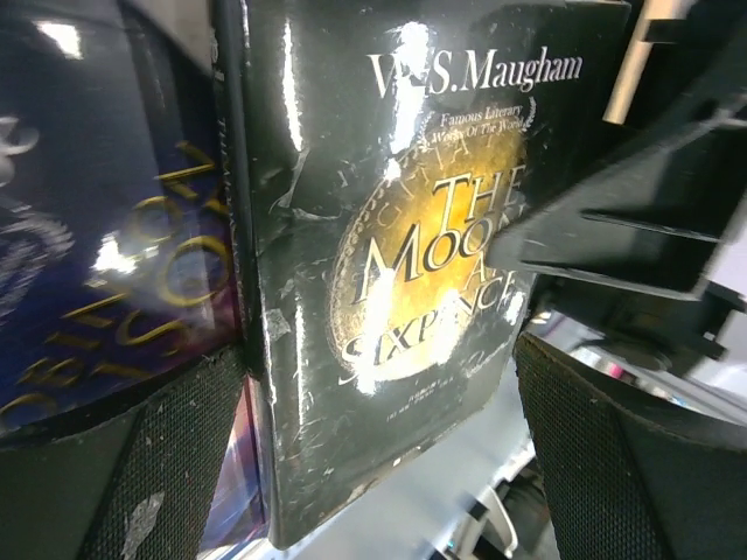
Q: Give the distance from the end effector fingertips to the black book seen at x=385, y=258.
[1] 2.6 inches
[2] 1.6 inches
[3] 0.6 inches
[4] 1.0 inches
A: 4
